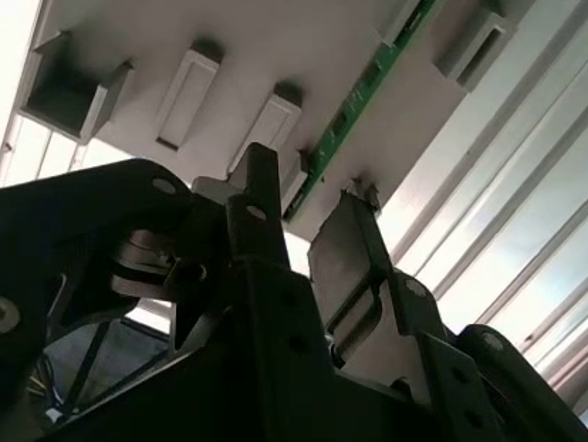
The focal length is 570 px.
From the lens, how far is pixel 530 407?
110 millimetres

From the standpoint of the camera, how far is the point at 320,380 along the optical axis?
7.9 centimetres

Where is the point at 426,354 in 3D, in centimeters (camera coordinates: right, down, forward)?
(2.3, 2.3, 10.0)

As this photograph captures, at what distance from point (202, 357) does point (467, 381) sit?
0.05 metres

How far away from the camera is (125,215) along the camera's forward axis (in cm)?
9.9

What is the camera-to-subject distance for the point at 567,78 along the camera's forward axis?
29.9 centimetres

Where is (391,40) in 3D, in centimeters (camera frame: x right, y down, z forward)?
(4.5, -8.3, 26.3)

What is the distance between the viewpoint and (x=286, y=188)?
31.0cm

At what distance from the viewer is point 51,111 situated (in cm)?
27.1

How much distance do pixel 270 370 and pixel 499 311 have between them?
0.34m

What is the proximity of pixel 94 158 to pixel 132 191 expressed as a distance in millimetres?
238

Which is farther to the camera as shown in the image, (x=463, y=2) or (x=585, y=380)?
(x=585, y=380)

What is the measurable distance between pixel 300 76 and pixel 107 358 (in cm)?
134.0

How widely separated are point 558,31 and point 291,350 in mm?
270

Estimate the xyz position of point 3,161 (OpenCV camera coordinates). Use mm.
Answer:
(-175, -36, 329)

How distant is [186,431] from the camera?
0.230ft

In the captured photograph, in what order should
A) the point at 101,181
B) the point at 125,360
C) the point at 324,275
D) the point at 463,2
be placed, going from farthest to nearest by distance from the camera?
the point at 125,360 > the point at 463,2 > the point at 324,275 > the point at 101,181

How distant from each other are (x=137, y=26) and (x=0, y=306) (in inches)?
9.45

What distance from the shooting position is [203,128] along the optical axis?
1.004ft

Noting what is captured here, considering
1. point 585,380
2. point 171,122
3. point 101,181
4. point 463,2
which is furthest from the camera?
point 585,380

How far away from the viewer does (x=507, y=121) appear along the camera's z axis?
31.1cm

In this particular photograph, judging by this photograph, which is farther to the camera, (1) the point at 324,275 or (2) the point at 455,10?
(2) the point at 455,10
